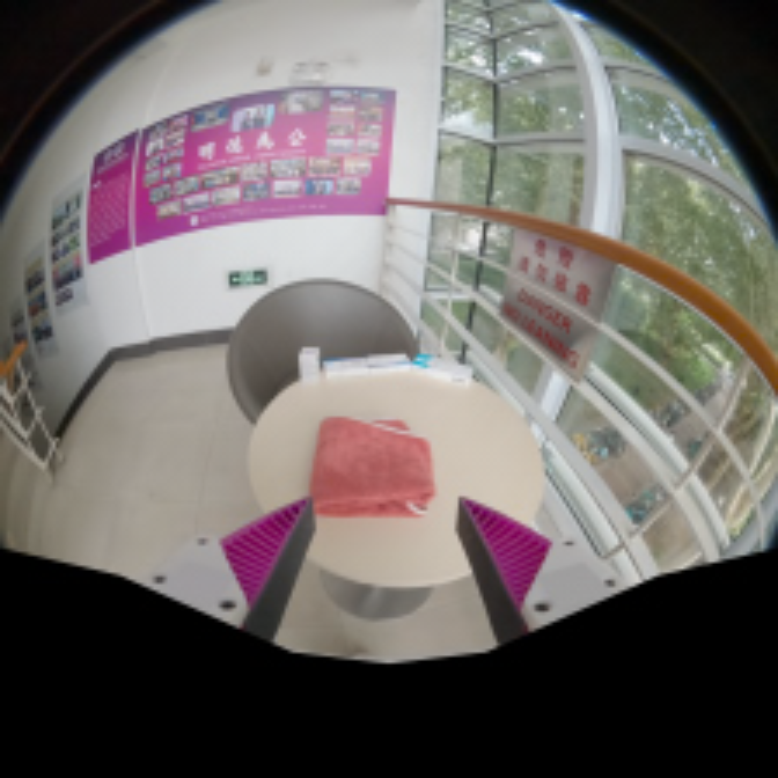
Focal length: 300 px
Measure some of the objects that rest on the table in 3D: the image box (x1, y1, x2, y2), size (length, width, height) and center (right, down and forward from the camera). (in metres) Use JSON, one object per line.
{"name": "red towel", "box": [309, 417, 434, 518], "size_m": [0.196, 0.184, 0.055], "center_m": [-0.025, 0.127, 0.503]}

